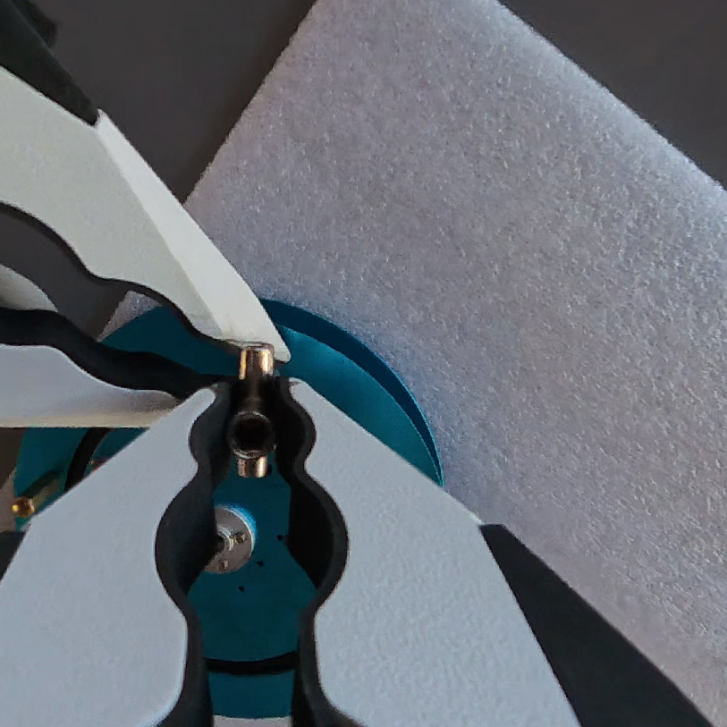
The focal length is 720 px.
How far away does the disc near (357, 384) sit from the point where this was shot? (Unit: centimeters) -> 17.7
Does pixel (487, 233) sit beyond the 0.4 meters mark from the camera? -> No
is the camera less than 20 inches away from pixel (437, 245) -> Yes
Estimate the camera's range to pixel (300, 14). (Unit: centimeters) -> 18.9
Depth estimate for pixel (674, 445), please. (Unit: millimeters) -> 201
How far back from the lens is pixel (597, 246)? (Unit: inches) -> 7.6
